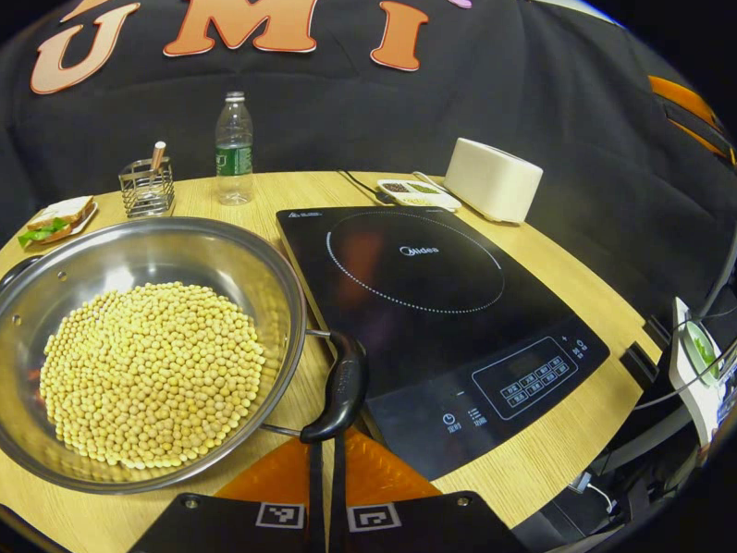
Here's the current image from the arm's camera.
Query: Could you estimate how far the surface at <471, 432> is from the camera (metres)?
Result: 0.159 m
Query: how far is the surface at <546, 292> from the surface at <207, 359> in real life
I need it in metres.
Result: 0.363 m
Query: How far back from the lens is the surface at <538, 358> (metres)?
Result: 0.223 m
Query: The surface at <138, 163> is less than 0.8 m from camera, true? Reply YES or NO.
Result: YES
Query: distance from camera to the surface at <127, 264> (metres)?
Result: 0.227 m
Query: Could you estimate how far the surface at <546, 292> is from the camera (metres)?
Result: 0.311 m
